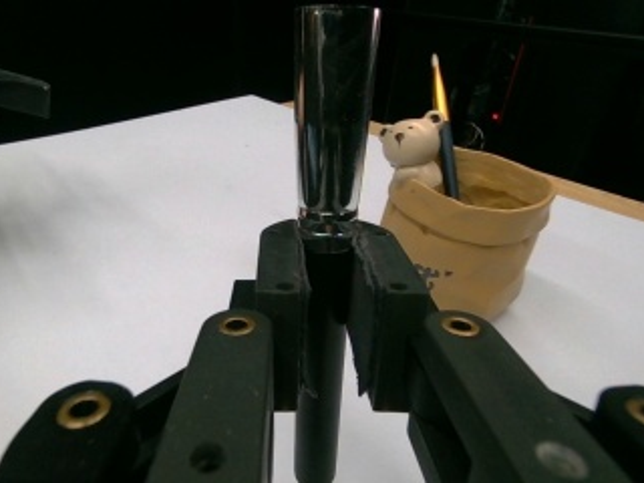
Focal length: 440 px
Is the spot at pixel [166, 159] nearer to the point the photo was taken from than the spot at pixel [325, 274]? No.
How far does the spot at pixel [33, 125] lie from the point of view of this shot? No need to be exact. About 97 cm.
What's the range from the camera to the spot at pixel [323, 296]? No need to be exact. About 9 cm.
